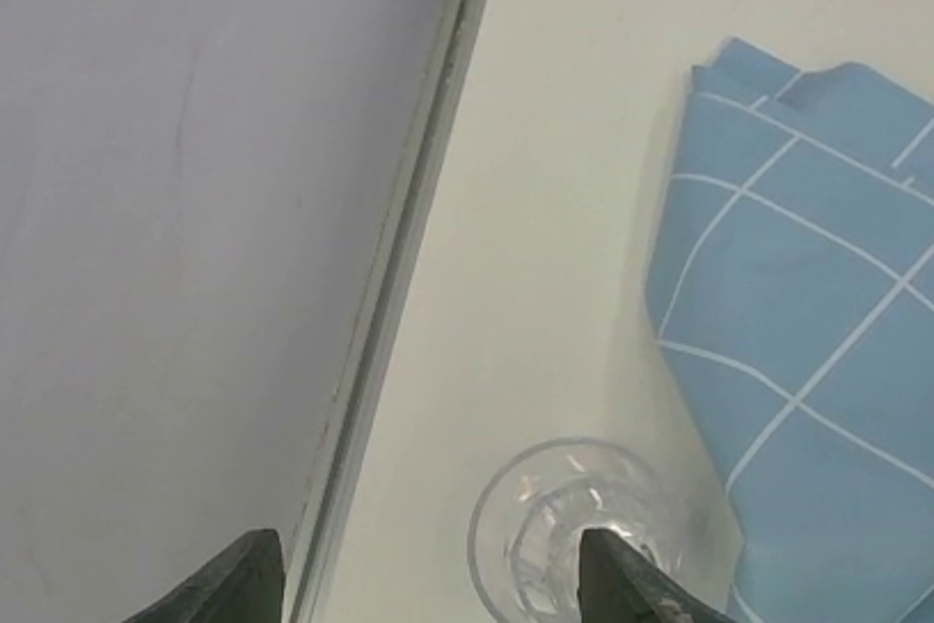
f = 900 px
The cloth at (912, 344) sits 30.6 cm from the gripper's fingertips.
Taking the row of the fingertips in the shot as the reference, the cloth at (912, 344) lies above it.
